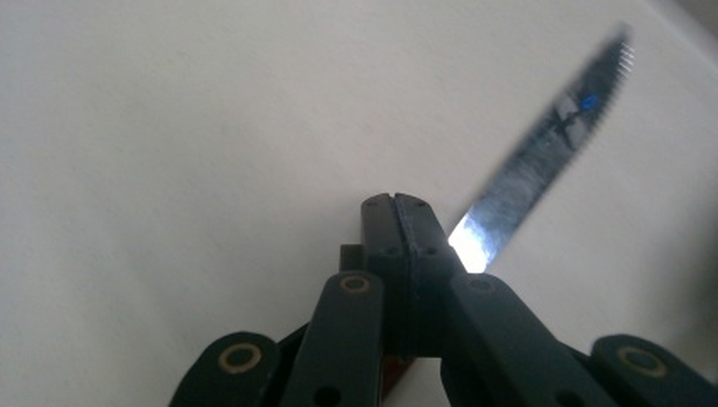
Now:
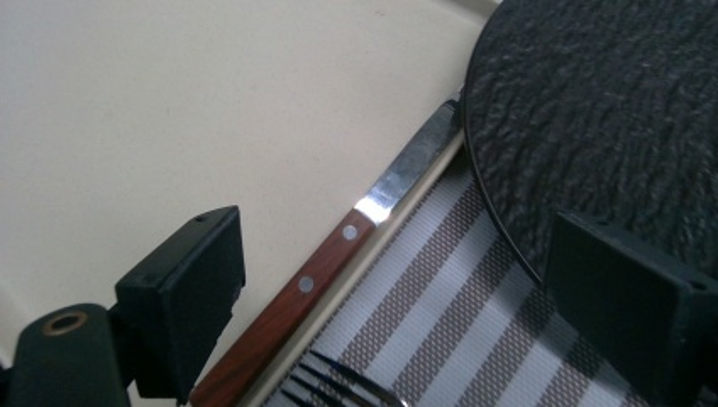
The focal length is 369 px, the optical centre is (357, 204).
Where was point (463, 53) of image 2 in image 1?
out of view
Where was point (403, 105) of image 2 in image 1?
[614, 228]
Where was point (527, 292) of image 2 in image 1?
out of view
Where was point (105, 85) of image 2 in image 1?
[140, 44]
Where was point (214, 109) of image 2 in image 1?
[301, 140]
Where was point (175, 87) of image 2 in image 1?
[246, 80]
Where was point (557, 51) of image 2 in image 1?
out of view
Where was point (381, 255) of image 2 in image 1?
out of view
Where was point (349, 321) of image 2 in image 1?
out of view
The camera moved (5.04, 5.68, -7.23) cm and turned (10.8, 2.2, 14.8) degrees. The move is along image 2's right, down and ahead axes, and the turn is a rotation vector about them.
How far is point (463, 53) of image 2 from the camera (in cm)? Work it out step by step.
In image 1: out of view, so can't triangulate
Estimated depth ≈ 18.8 cm
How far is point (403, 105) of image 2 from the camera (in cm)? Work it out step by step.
In image 1: (614, 228)
Lens distortion: small
Without the rotation = (614, 228) rotated by (-10.8, -2.2, -14.8) degrees = (603, 232)
Parallax in x = 603 − 403 = 200 px
Pixels from centre = 603 − 357 = 246 px
Depth = (focal length × move right − pixels from centre × move ahead) ÷ parallax = (369 × 5.04 − 246 × (-7.23)) ÷ 200 = (1859.76 − (-1778.58)) ÷ 200 = 3638.34 ÷ 200 = 18.2 cm
